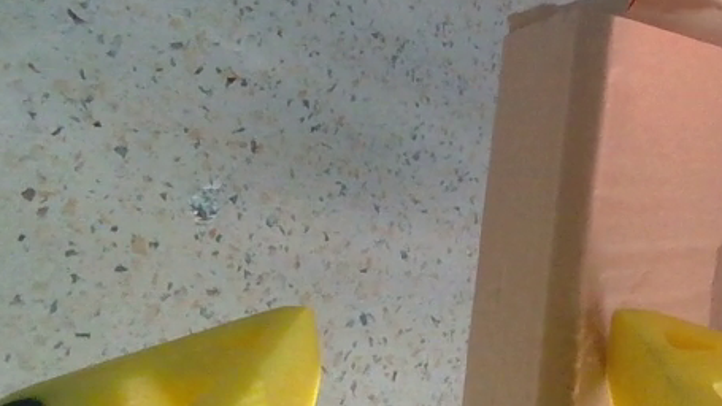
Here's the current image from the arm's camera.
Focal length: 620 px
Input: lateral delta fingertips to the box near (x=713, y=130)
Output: right 4.3 cm
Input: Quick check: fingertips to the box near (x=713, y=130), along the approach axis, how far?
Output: 2.6 cm
